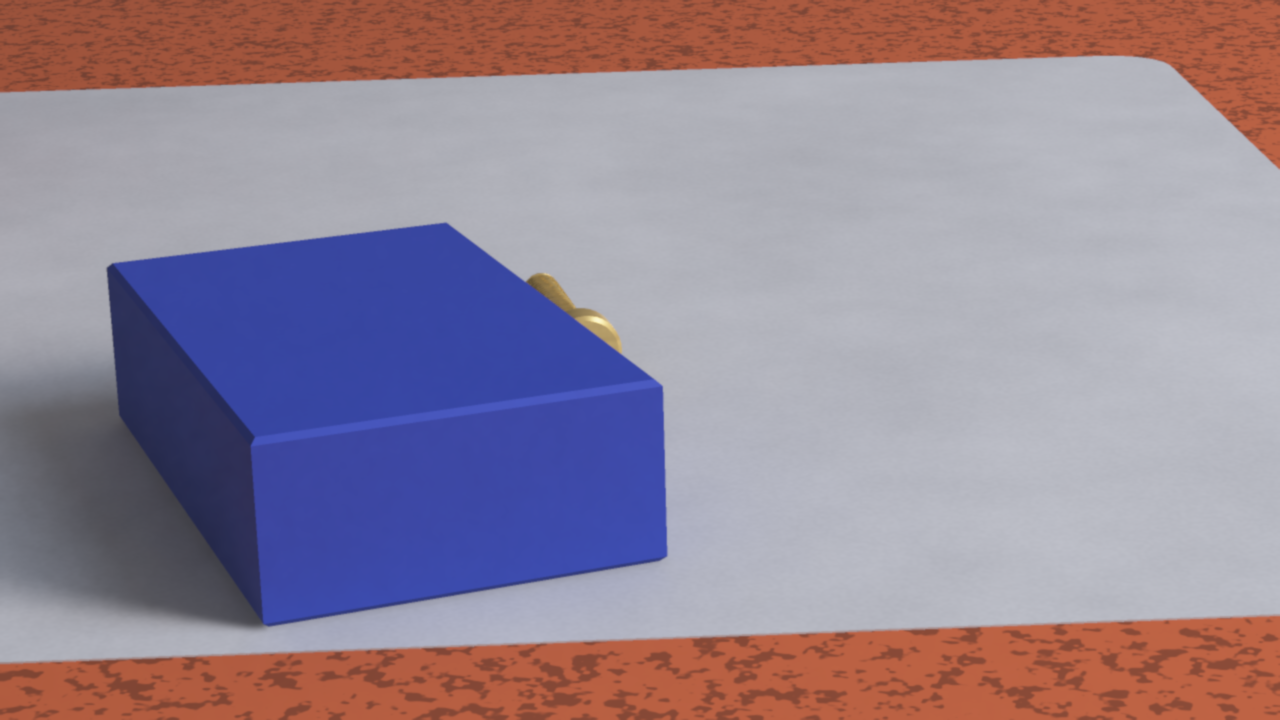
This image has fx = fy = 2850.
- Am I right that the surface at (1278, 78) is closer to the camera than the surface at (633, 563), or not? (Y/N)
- N
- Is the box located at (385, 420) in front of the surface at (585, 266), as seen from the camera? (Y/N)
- Y
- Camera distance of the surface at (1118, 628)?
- around 33.8 cm
